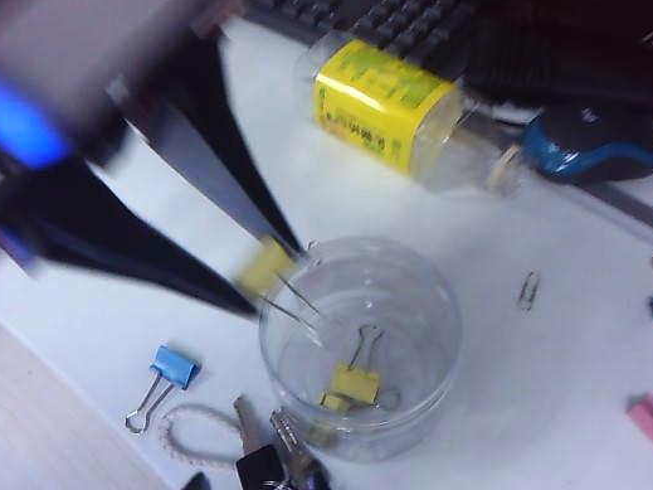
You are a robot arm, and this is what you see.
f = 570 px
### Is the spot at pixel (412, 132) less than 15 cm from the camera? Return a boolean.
false

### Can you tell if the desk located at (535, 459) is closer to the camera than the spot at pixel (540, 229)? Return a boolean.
true

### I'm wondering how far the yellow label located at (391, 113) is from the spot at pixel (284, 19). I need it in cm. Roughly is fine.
About 17 cm.

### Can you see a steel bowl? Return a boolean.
false

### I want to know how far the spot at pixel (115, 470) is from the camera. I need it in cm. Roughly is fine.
Depth: 36 cm.

